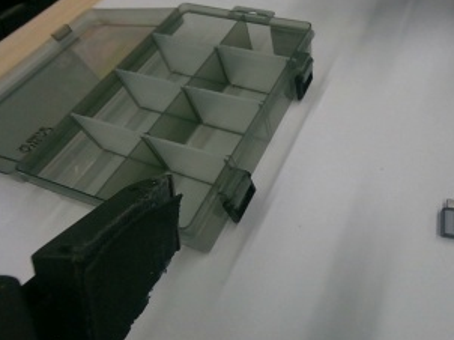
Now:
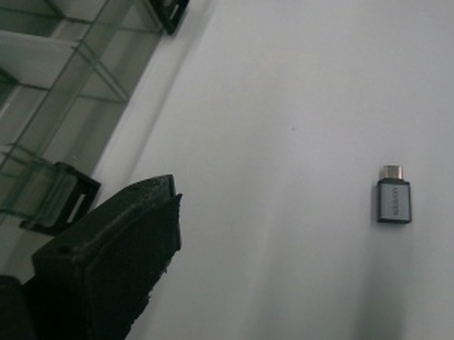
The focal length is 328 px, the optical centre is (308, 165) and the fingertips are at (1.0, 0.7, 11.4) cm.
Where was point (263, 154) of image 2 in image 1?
[360, 183]
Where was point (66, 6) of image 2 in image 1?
[233, 76]
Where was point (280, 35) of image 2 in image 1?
[373, 106]
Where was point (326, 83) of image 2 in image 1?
[405, 140]
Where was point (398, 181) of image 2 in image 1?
out of view
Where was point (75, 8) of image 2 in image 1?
[240, 79]
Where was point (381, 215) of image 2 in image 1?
[444, 231]
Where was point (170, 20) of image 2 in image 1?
[302, 91]
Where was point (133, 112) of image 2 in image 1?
[272, 147]
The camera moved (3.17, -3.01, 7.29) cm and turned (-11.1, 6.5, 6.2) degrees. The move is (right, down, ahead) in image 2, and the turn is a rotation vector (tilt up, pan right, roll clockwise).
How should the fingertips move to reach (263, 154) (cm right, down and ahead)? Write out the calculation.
Same point in image 1: (360, 183)
Lens distortion: small
Corrected for the turn = (360, 183) rotated by (11.1, -6.5, -6.2) degrees = (321, 116)
Parallax in x = 321 - 263 = 58 px
Pixels from centre = 321 - 308 = 13 px
Depth = (focal length * move right - pixels from centre * move ahead) / parallax = (328 * 3.17 - 13 * 7.29) / 58 = (1039.76 - 94.77) / 58 = 944.99 / 58 = 16.3 cm
Right of the camera = (x - centre x) * depth / focal length = (263 - 308) * 16.3 / 328 = -2.2 cm
Down from the camera = (y - centre y) * depth / focal length = (154 - 165) * 16.3 / 328 = -0.5 cm
Offset = (right, down, depth) - fingertips = (-2.2, -0.5, 16.3) - (1.0, 0.7, 11.4) = (-3.2, -1.2, 4.9) cm
Between the fingers? no
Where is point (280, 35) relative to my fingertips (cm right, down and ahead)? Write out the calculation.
Same point in image 1: (373, 106)
Lens distortion: small
Corrected for the turn = (373, 106) rotated by (11.1, -6.5, -6.2) degrees = (327, 34)
Parallax in x = 327 - 280 = 47 px
Pixels from centre = 327 - 308 = 19 px
Depth = (focal length * move right - pixels from centre * move ahead) / parallax = (328 * 3.17 - 19 * 7.29) / 47 = (1039.76 - 138.51) / 47 = 901.25 / 47 = 19.2 cm
Right of the camera = (x - centre x) * depth / focal length = (280 - 308) * 19.2 / 328 = -1.6 cm
Down from the camera = (y - centre y) * depth / focal length = (35 - 165) * 19.2 / 328 = -7.6 cm
Offset = (right, down, depth) - fingertips = (-1.6, -7.6, 19.2) - (1.0, 0.7, 11.4) = (-2.6, -8.3, 7.8) cm
Between the fingers? no
